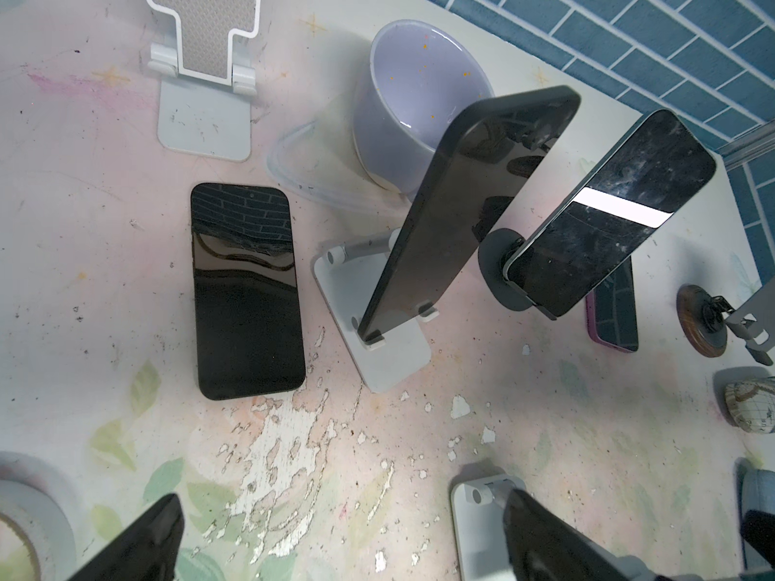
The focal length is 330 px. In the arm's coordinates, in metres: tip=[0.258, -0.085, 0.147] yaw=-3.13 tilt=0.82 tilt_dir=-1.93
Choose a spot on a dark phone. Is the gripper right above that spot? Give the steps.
Dark phone: at (500, 136)
Spot straight below the gripper: (262, 458)
Offset right in the picture ≈ 0.051 m
Offset up in the picture ≈ 0.113 m
Picture right, in the arm's axes = (cos(yaw), sin(yaw)) = (cos(-3.13), sin(-3.13)) = (-1.000, -0.012)
Picture up, in the arm's axes = (-sin(yaw), cos(yaw)) = (0.012, -1.000)
Move = offset right × picture right + offset up × picture up = 0.051 × (-1.000, -0.012) + 0.113 × (0.012, -1.000) = (-0.050, -0.114) m
Target = tip + move = (0.258, -0.085) + (-0.050, -0.114) = (0.208, -0.199) m
Length of the move = √((-0.050)² + (-0.114)²) = 0.124 m
Lined up (within 0.02 m)? 0.124 ≥ 0.02, so no
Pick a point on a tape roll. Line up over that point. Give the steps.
Tape roll: at (9, 501)
Spot straight below the gripper: (262, 458)
Offset right in the picture ≈ -0.123 m
Offset up in the picture ≈ -0.012 m
Picture right, in the arm's axes = (cos(yaw), sin(yaw)) = (cos(-3.13), sin(-3.13)) = (-1.000, -0.012)
Picture up, in the arm's axes = (-sin(yaw), cos(yaw)) = (0.012, -1.000)
Move = offset right × picture right + offset up × picture up = -0.123 × (-1.000, -0.012) + (-0.012) × (0.012, -1.000) = (0.123, 0.013) m
Target = tip + move = (0.258, -0.085) + (0.123, 0.013) = (0.381, -0.072) m
Length of the move = √(0.123² + 0.013²) = 0.124 m
Already lined up (within 0.02 m)? 0.124 ≥ 0.02, so no
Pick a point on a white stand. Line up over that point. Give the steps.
White stand: at (348, 269)
Spot straight below the gripper: (262, 458)
Offset right in the picture ≈ 0.059 m
Offset up in the picture ≈ 0.132 m
Picture right, in the arm's axes = (cos(yaw), sin(yaw)) = (cos(-3.13), sin(-3.13)) = (-1.000, -0.012)
Picture up, in the arm's axes = (-sin(yaw), cos(yaw)) = (0.012, -1.000)
Move = offset right × picture right + offset up × picture up = 0.059 × (-1.000, -0.012) + 0.132 × (0.012, -1.000) = (-0.057, -0.133) m
Target = tip + move = (0.258, -0.085) + (-0.057, -0.133) = (0.201, -0.218) m
Length of the move = √((-0.057)² + (-0.133)²) = 0.145 m
Already lined up (within 0.02 m)? 0.145 ≥ 0.02, so no
